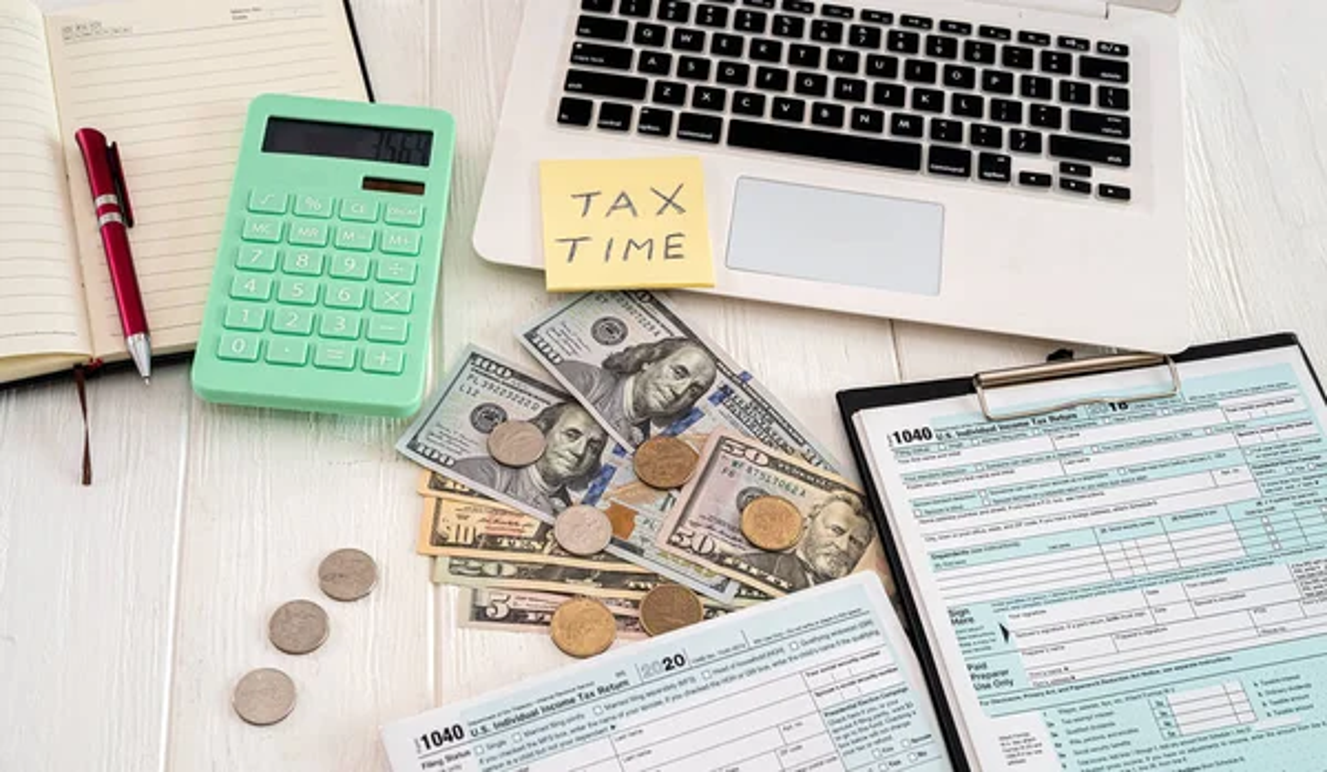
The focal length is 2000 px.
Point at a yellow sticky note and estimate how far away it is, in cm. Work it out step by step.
Pixel: (624, 224)
Endpoints: (545, 220), (708, 228)
Span in pixels = √((708 − 545)² + (228 − 220)²) = 163 px
Physical span ≈ 7.7 cm
Distance from the camera = focal length × physical span / span in pixels = 2000 × 7.7 / 163 = 94.5 cm
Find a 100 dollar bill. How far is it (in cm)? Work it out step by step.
Pixel: (547, 476)
Endpoints: (441, 392), (733, 596)
Span in pixels = √((733 − 441)² + (596 − 392)²) = 356 px
Physical span ≈ 15.8 cm
Distance from the camera = focal length × physical span / span in pixels = 2000 × 15.8 / 356 = 88.8 cm
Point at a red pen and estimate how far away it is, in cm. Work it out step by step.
Pixel: (118, 242)
Endpoints: (93, 129), (147, 381)
Span in pixels = √((147 − 93)² + (381 − 129)²) = 258 px
Physical span ≈ 11.7 cm
Distance from the camera = focal length × physical span / span in pixels = 2000 × 11.7 / 258 = 90.7 cm
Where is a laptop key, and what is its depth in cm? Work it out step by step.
Pixel: (826, 144)
Endpoints: (728, 131), (921, 158)
Span in pixels = √((921 − 728)² + (158 − 131)²) = 195 px
Physical span ≈ 9.3 cm
Distance from the camera = focal length × physical span / span in pixels = 2000 × 9.3 / 195 = 95.4 cm
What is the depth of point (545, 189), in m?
0.939
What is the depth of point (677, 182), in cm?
94.6
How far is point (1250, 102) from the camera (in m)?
1.028
